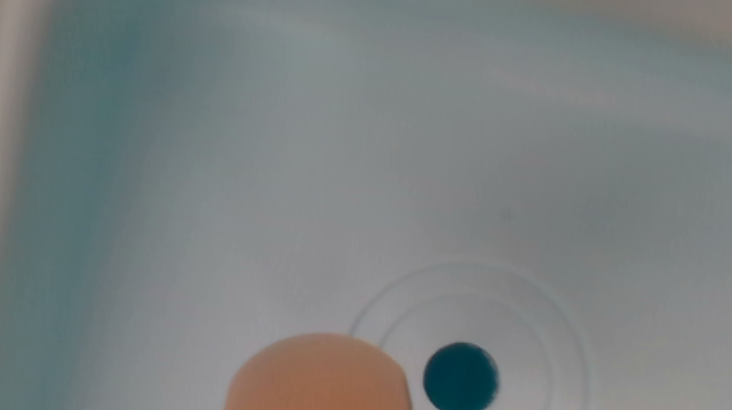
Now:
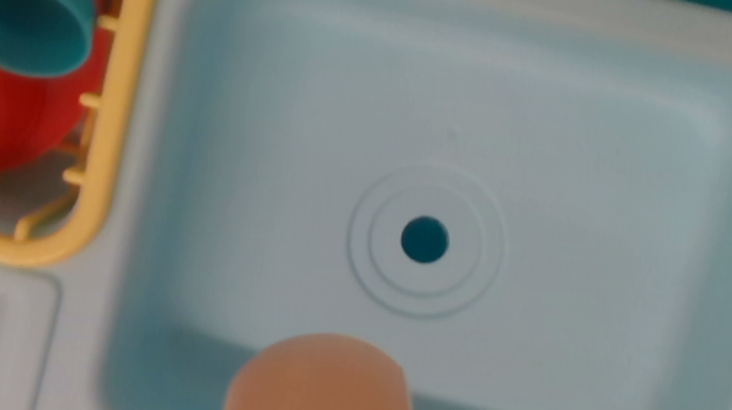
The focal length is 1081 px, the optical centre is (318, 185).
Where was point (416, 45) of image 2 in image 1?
[450, 70]
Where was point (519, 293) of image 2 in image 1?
out of view
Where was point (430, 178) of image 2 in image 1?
[472, 282]
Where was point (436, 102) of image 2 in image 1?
[481, 161]
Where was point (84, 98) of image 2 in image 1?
out of view
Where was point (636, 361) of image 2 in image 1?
out of view
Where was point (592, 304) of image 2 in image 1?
out of view
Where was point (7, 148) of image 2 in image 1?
out of view
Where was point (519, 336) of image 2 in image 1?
out of view
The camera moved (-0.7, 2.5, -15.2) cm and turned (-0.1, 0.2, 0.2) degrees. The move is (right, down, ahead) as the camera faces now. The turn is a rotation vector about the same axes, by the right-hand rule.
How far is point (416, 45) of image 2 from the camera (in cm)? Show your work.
Same point in image 1: (450, 70)
Lens distortion: small
Without the rotation = (450, 70) rotated by (0.1, -0.2, -0.2) degrees = (446, 68)
Parallax in x = 446 − 416 = 30 px
Pixels from centre = 446 − 318 = 128 px
Depth = (focal length × move right − pixels from centre × move ahead) ÷ parallax = (1081 × (-0.7) − 128 × (-15.2)) ÷ 30 = (-756.7 − (-1945.6)) ÷ 30 = 1188.9 ÷ 30 = 39.6 cm
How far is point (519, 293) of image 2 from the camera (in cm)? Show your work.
Same point in image 1: out of view, so can't triangulate
Estimated depth ≈ 41.0 cm
